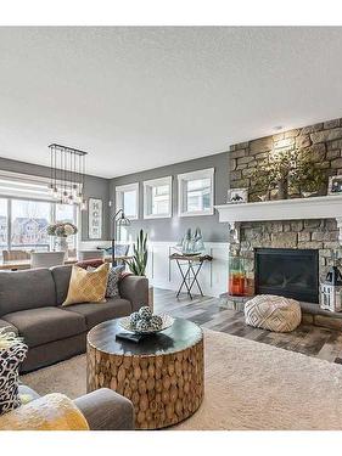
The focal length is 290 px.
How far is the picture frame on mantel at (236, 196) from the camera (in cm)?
468.4
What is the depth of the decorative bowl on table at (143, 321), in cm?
201.4
